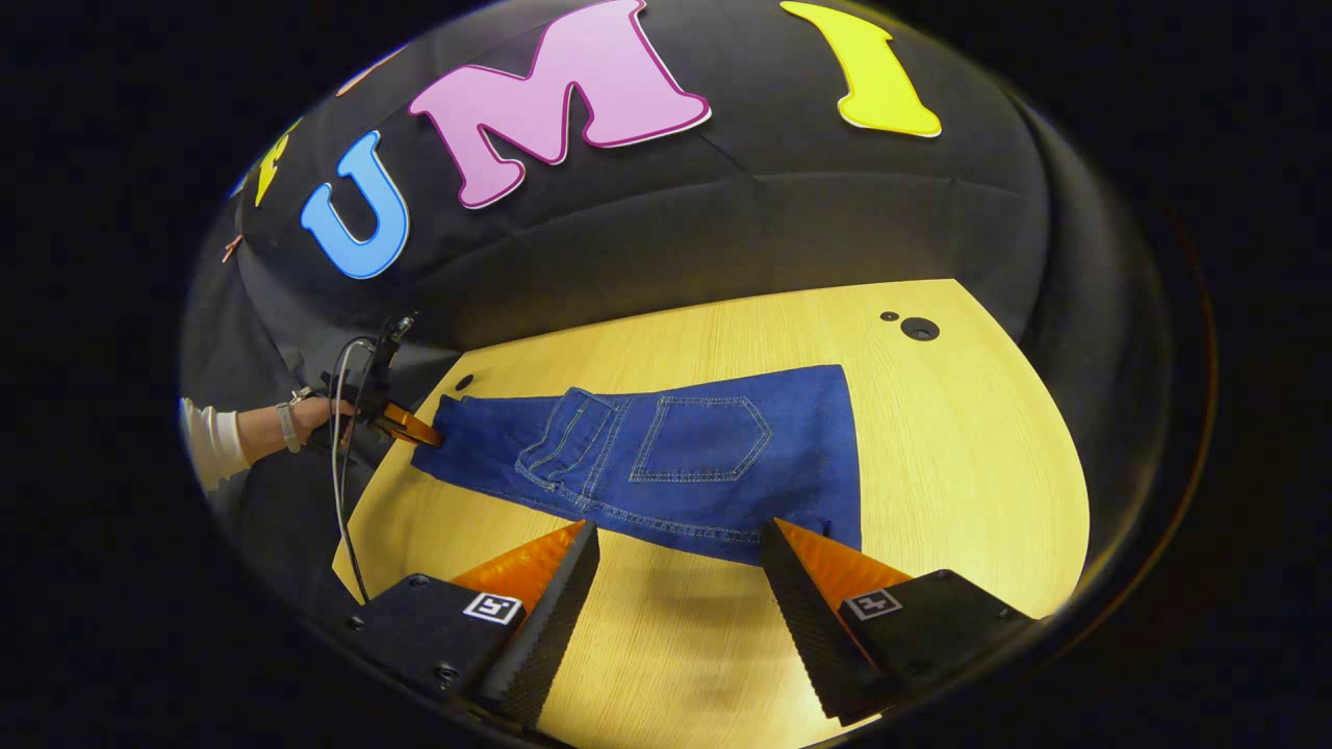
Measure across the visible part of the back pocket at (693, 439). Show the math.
Physical size ≈ 13.6 cm
Endpoints: (643, 439), (770, 439)
Apparent size = 770 - 643 = 127 px
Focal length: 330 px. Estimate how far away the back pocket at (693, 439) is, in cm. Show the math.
Distance from the camera = focal length * physical size / apparent size = 330 * 13.6 / 127 = 35.3 cm
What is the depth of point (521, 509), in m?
0.333
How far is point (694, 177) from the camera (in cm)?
34.8
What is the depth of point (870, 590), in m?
0.070
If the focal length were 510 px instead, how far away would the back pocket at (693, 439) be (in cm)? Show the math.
Distance from the camera = focal length * physical size / apparent size = 510 * 13.6 / 127 = 54.6 cm
